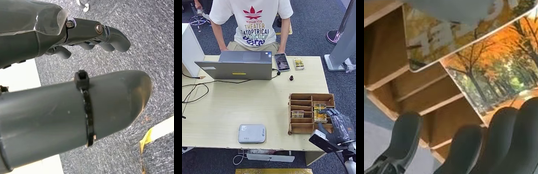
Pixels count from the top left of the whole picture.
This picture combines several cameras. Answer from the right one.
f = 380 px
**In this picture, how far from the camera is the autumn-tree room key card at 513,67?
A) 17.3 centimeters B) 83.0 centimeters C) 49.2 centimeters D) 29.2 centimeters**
A) 17.3 centimeters

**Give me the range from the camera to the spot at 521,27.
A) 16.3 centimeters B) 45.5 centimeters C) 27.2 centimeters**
A) 16.3 centimeters

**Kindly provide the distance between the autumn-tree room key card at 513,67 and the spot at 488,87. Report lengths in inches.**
0.6 inches

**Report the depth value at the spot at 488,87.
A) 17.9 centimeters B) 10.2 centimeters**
A) 17.9 centimeters

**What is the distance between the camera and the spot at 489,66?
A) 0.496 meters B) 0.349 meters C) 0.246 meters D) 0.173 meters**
D) 0.173 meters

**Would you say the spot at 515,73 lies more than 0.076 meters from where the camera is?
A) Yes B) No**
A) Yes

